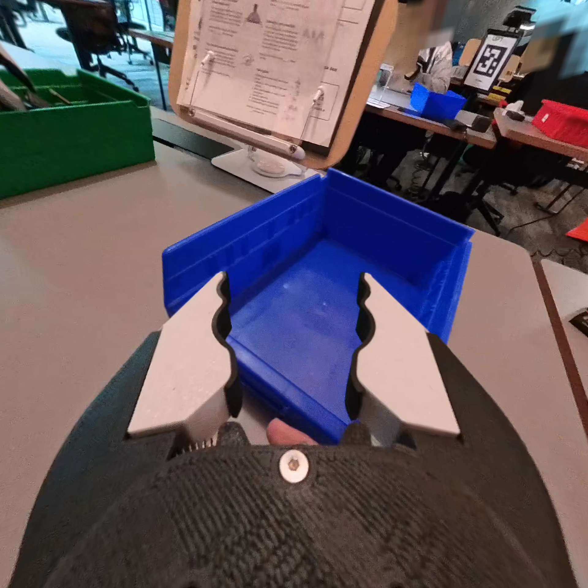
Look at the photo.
Check whether the spot at pixel (546, 192) lies at a greater depth than the spot at pixel (531, 447).
Yes.
Check whether the spot at pixel (310, 185) lies at a greater depth than the spot at pixel (264, 116).
No.
Check whether the spot at pixel (35, 141) lies at a greater depth than the spot at pixel (309, 587).
Yes.
How far into the scene is the spot at pixel (54, 438), counting from the camera? Round it. Tell me briefly.
The spot at pixel (54, 438) sits about 19 cm away.
distance from the spot at pixel (309, 587) to the spot at pixel (35, 141)? Round it. Tell me briefly.
About 54 cm.
